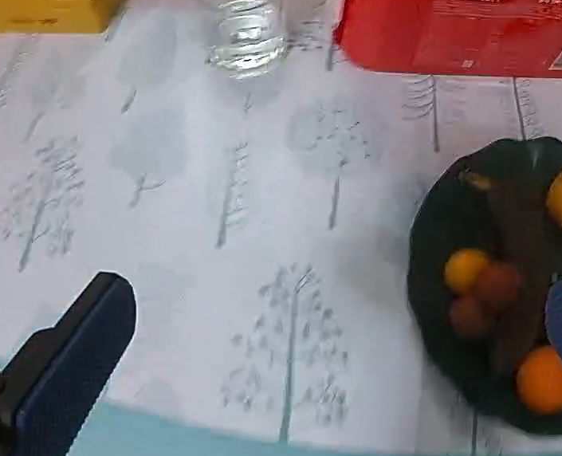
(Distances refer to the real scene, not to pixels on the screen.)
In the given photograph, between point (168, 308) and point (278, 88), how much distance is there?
0.22 metres

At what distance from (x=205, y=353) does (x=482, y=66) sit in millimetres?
345

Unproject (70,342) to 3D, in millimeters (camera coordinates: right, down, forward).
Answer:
(-41, 24, 89)

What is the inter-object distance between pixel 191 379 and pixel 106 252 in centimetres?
11.9

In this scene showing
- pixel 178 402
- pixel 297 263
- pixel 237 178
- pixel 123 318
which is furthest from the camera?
pixel 237 178

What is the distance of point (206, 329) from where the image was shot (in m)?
0.34

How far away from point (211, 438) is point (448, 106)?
1.111 ft

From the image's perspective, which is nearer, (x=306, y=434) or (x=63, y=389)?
(x=63, y=389)

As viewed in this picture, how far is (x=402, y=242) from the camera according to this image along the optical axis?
36.3 cm

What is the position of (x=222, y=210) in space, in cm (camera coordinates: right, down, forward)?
(-4.5, -1.3, 38.0)

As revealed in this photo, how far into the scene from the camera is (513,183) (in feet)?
1.19

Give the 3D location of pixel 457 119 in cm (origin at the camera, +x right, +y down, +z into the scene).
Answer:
(15.6, -9.4, 40.8)

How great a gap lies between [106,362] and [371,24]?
0.35 m

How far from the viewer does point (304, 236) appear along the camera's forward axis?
1.210 feet

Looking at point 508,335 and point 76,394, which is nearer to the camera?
point 76,394

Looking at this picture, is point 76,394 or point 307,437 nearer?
point 76,394

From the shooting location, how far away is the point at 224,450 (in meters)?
0.31

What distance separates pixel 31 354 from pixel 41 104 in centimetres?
42.1

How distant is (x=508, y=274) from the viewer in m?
0.29

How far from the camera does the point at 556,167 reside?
36.3cm

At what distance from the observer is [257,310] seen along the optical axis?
13.66 inches

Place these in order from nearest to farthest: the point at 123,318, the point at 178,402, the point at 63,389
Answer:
the point at 63,389, the point at 123,318, the point at 178,402

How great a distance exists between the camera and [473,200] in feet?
1.18
